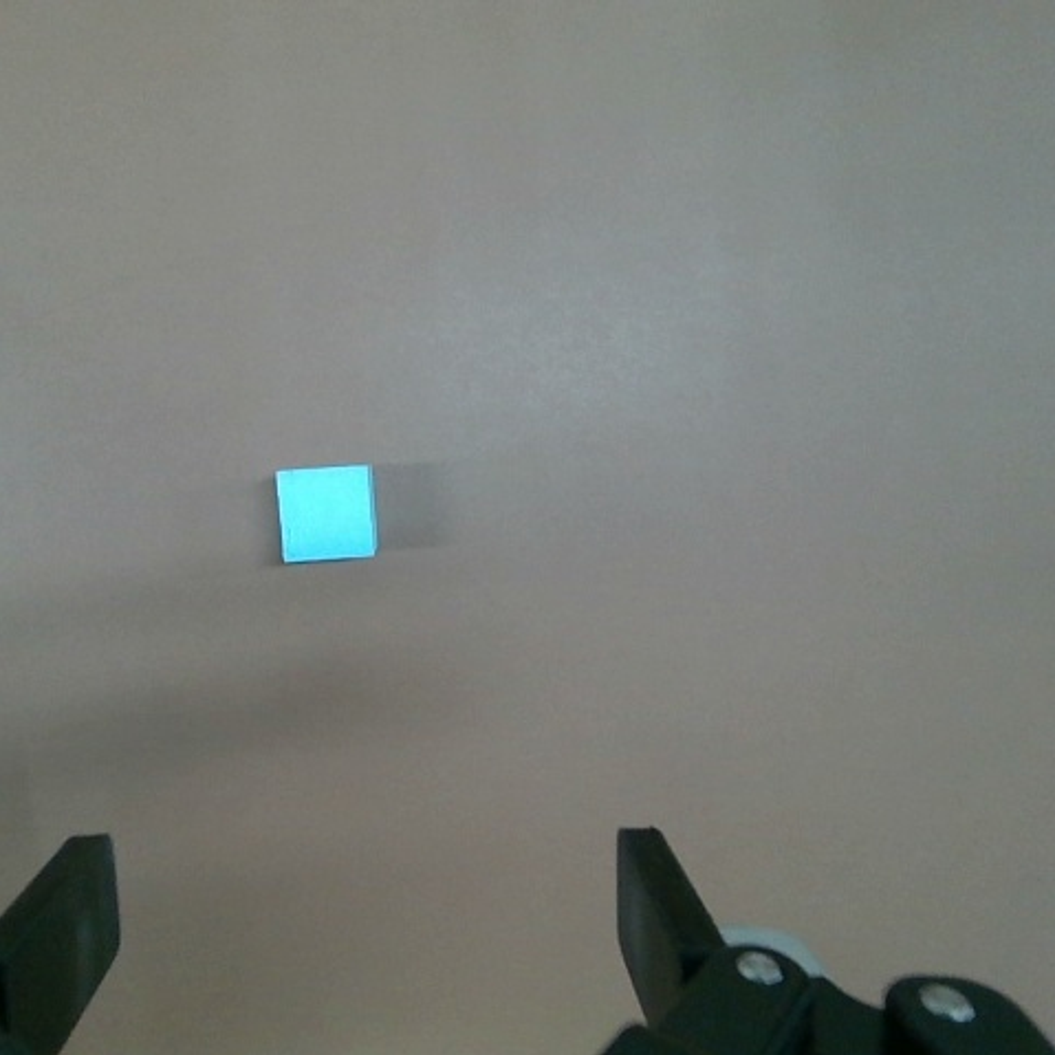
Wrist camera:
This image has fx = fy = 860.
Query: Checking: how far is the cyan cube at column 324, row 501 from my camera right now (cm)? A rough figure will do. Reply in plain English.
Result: Seen from the camera, the cyan cube at column 324, row 501 lies at a depth of 55 centimetres.
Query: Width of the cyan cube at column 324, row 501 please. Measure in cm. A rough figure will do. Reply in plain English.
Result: A gripper closing on the cyan cube at column 324, row 501 needs an opening of about 6 centimetres.
